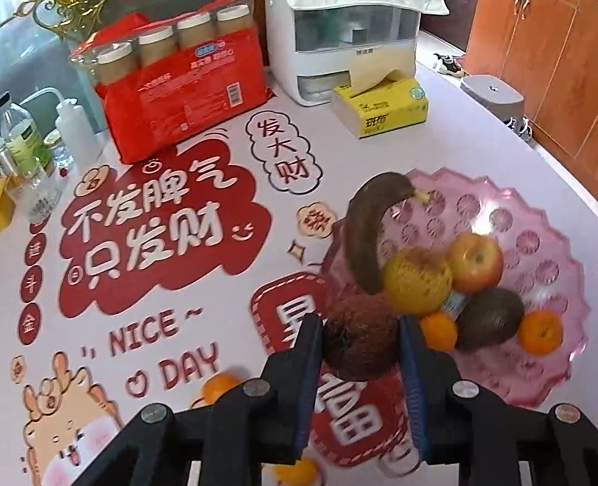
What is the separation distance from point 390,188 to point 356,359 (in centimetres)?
24.8

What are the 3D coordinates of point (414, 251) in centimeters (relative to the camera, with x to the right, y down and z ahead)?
(11.1, 0.8, 31.8)

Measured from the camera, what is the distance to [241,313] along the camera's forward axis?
0.36 metres

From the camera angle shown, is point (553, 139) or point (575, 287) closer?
point (575, 287)

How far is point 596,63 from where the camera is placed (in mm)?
1006

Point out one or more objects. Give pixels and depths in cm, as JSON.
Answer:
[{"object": "yellow pear", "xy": [416, 279], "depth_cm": 29.2}, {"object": "white appliance", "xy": [350, 23], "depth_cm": 46.3}, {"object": "yellow tissue box", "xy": [382, 106], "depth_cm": 48.5}, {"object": "avocado", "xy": [490, 317], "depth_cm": 27.7}, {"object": "pink fruit plate", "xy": [533, 223], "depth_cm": 32.5}, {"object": "apple", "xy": [476, 259], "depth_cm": 31.0}]

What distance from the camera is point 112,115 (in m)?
0.45

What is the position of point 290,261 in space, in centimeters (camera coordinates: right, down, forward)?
(-1.0, 2.2, 39.3)

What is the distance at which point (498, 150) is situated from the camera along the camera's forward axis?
48.8 cm

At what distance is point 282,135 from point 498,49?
189.4cm

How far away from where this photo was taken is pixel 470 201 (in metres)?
0.37

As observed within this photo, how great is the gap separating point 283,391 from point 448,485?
0.908ft

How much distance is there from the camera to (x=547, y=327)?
23.6cm

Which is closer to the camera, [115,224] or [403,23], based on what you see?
[115,224]

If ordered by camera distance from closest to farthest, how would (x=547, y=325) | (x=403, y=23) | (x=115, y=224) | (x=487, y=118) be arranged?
1. (x=547, y=325)
2. (x=115, y=224)
3. (x=403, y=23)
4. (x=487, y=118)

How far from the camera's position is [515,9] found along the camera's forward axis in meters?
1.31

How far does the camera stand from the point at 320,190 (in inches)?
17.96

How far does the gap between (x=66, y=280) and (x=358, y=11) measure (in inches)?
23.35
